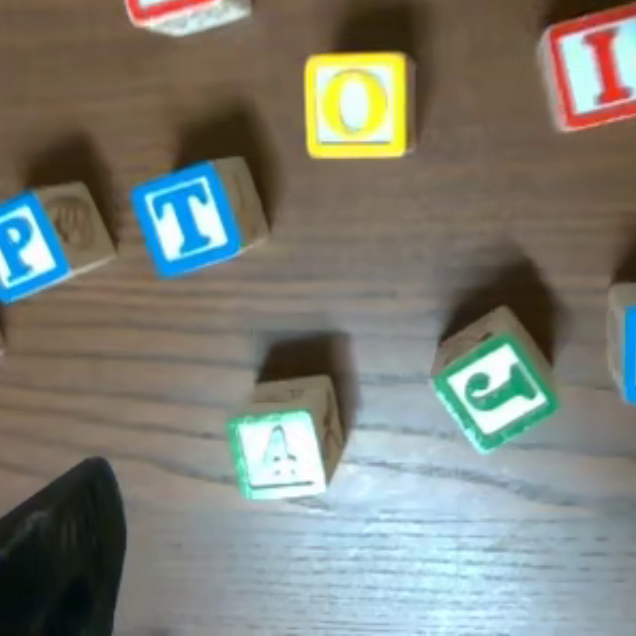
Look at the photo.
Operator: How wide does the hand have to open to take the yellow cube at (354,80)? (Unit: centimeters) Reply in plain English.
Robot: To fit around the yellow cube at (354,80), the fingers should spread 3.0 cm.
Operator: how far is it the yellow cube at (354,80) to the red-faced cube at (600,54)
(Unit: centimeters) Reply in plain English.
Robot: The red-faced cube at (600,54) lies at a distance from the yellow cube at (354,80) of about 6.9 cm.
